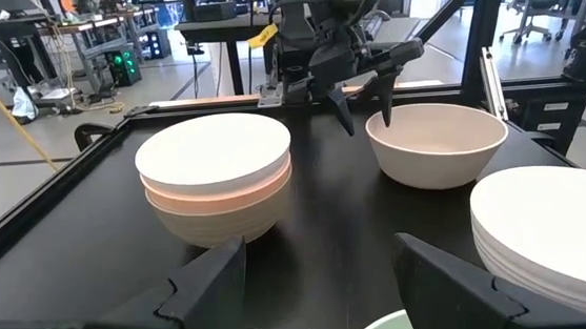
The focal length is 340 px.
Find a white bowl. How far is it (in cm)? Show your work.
Pixel: (208, 157)
Opposite edges: (135, 166), (290, 144)
Span in pixels = √((290 − 135)² + (166 − 144)²) = 157 px
True span ≈ 14.4 cm
Depth = focal length × true span ÷ span in pixels = 340 × 14.4 ÷ 157 = 31.2 cm
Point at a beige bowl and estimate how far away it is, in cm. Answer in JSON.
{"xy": [421, 162], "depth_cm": 38.9}
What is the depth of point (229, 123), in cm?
39.1
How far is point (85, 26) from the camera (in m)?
4.411
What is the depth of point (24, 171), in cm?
297.0
